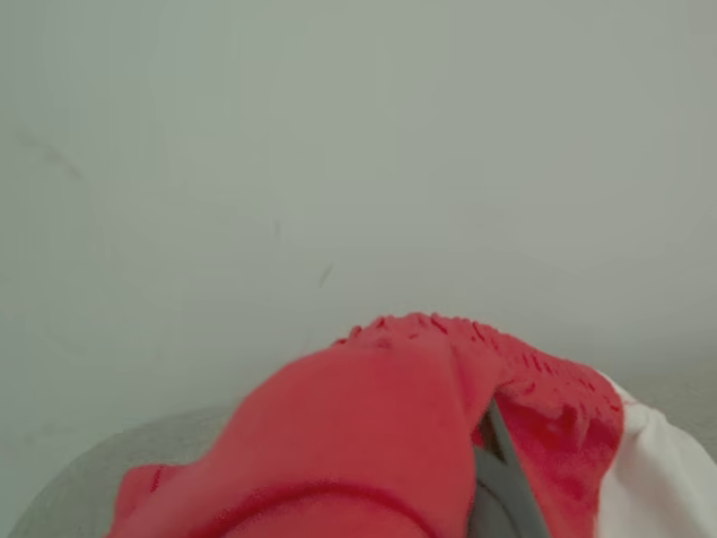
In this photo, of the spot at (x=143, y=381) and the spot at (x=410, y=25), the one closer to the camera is the spot at (x=410, y=25).
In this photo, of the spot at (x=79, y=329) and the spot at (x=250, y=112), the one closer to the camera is the spot at (x=250, y=112).
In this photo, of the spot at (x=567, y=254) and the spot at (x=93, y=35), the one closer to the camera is the spot at (x=93, y=35).
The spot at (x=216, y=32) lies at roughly 332 millimeters from the camera.
